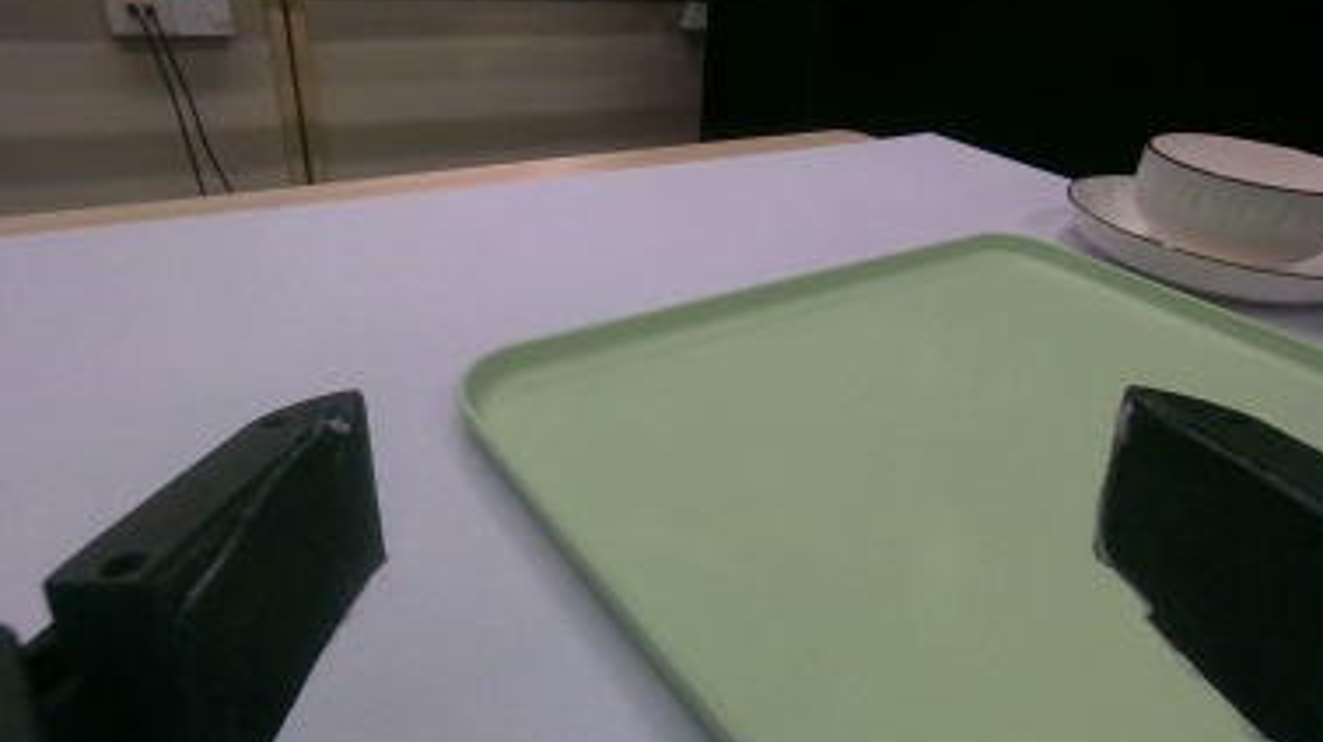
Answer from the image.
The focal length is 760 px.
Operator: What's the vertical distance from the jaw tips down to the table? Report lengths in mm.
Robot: The fingertips are 104 millimetres off the table.
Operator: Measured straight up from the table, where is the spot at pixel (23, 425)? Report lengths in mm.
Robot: The spot at pixel (23, 425) is 0 millimetres above the table.
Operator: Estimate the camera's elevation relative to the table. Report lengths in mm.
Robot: The lens's height over the table is 169 millimetres.
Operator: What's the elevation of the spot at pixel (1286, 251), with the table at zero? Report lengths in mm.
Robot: Measured up from the table, the spot at pixel (1286, 251) is at 34 millimetres.
